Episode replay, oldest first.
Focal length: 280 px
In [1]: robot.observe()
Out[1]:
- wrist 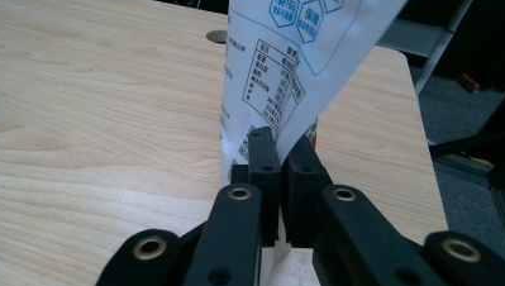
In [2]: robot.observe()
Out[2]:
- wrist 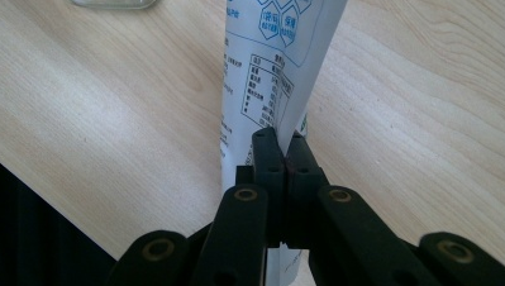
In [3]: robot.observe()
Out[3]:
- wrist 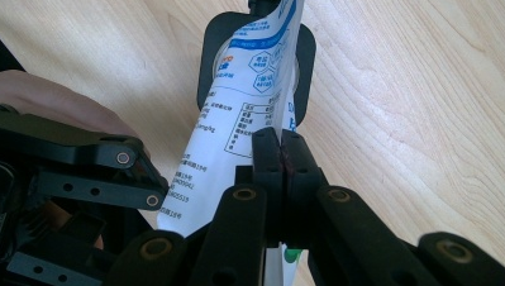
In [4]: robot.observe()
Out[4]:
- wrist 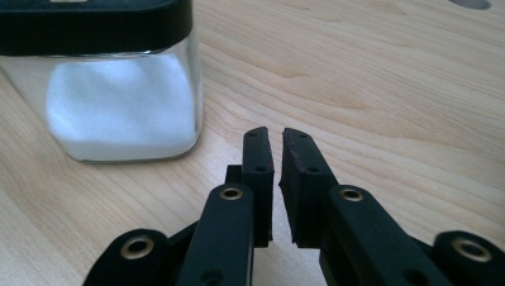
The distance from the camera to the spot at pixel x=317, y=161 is 8 cm.
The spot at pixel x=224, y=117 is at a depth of 17 cm.
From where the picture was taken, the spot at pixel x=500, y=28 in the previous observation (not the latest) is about 26 cm away.
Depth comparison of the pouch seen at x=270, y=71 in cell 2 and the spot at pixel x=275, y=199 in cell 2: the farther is the pouch seen at x=270, y=71 in cell 2.
